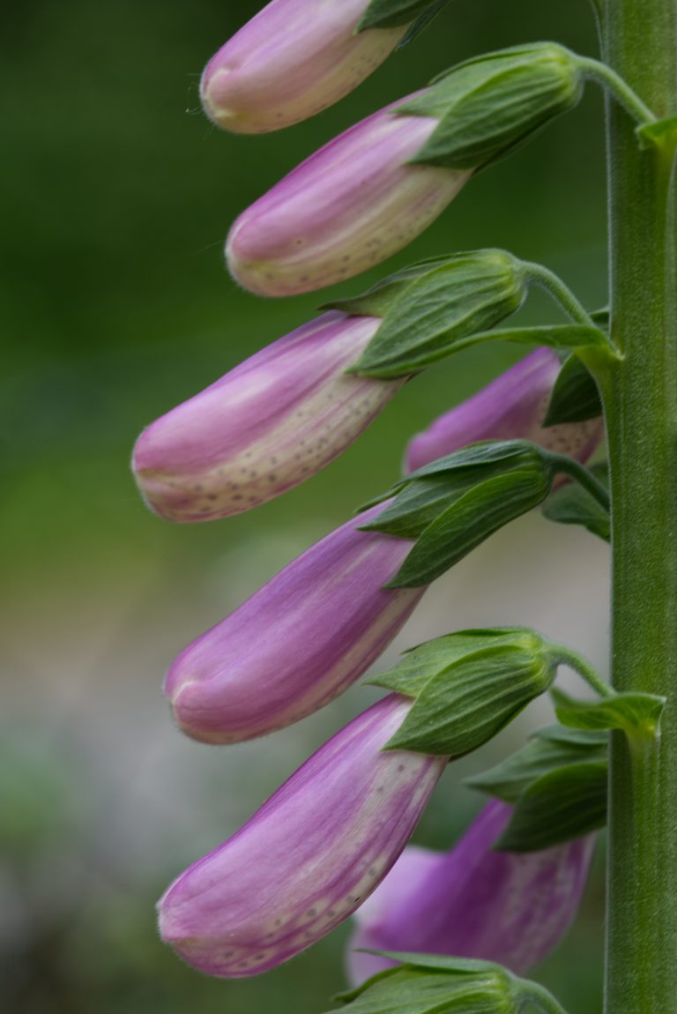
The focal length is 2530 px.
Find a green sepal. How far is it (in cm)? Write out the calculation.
Pixel: (467, 689)
Edges: (386, 745), (550, 646)
Size in pixels = √((550 − 386)² + (745 − 646)²) = 192 px
Actual size ≈ 2.2 cm
Depth = focal length × actual size ÷ size in pixels = 2530 × 2.2 ÷ 192 = 29.0 cm
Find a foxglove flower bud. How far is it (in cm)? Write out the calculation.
Pixel: (303, 853)
Edges: (189, 962), (408, 704)
Size in pixels = √((408 − 189)² + (962 − 704)²) = 338 px
Actual size ≈ 3.8 cm
Depth = focal length × actual size ÷ size in pixels = 2530 × 3.8 ÷ 338 = 28.4 cm
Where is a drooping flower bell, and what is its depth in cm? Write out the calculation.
Pixel: (397, 170)
Edges: (235, 277), (573, 55)
Size in pixels = √((573 − 235)² + (277 − 55)²) = 404 px
Actual size ≈ 4.7 cm
Depth = focal length × actual size ÷ size in pixels = 2530 × 4.7 ÷ 404 = 29.4 cm
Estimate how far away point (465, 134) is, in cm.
29.1
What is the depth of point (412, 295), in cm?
29.3
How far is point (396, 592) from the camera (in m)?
0.304
